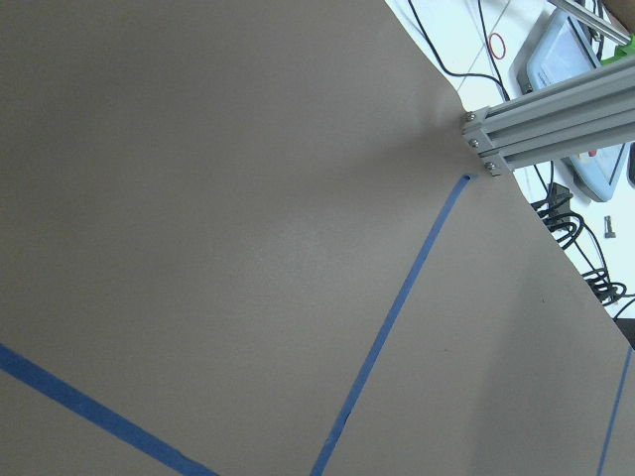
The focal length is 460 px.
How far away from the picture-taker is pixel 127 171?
0.278 m

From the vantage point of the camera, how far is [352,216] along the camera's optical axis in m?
0.371

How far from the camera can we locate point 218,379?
0.971 ft

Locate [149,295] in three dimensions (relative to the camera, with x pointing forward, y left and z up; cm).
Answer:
(27.8, 10.2, -3.3)

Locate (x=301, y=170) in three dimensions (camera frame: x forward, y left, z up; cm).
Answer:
(34.9, 1.3, 5.4)

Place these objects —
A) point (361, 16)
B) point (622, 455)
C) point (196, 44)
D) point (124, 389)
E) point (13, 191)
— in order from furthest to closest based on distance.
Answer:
point (622, 455) > point (361, 16) > point (196, 44) > point (124, 389) > point (13, 191)

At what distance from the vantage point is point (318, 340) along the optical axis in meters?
0.341

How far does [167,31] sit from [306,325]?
221 mm

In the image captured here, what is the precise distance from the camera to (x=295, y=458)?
12.60 inches

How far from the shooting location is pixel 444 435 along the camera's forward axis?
40.9cm

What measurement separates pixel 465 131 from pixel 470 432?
0.291m

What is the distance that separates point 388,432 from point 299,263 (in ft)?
0.521

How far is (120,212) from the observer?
0.898 ft

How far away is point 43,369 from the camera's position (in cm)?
24.4

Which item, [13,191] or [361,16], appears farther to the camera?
[361,16]

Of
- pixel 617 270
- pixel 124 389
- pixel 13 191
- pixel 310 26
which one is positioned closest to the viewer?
pixel 13 191

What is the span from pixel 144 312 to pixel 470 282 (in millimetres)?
309

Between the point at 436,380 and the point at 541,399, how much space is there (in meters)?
0.178

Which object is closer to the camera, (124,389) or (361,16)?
(124,389)

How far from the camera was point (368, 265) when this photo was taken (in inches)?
14.79

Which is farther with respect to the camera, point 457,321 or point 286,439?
point 457,321

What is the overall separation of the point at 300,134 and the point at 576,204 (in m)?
0.647

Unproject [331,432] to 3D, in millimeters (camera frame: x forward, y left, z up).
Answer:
(340, -10, -142)
